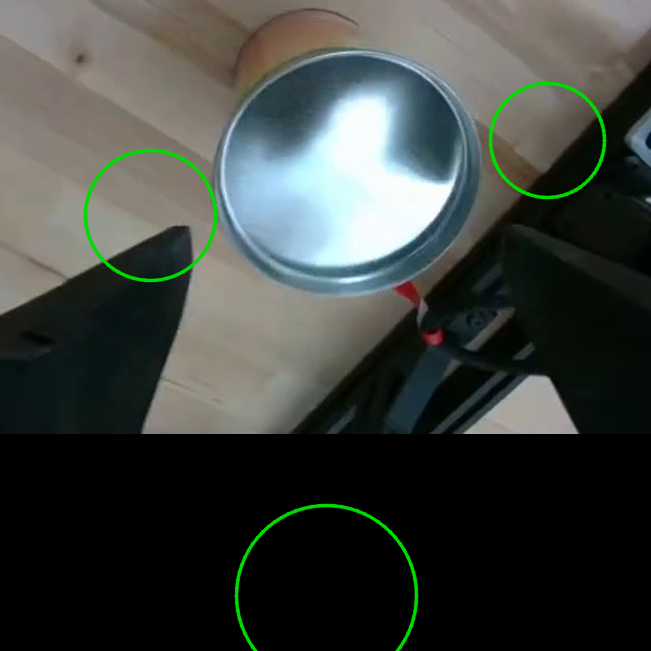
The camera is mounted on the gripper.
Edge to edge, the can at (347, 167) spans 70 millimeters.
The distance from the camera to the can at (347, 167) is 127 millimeters.
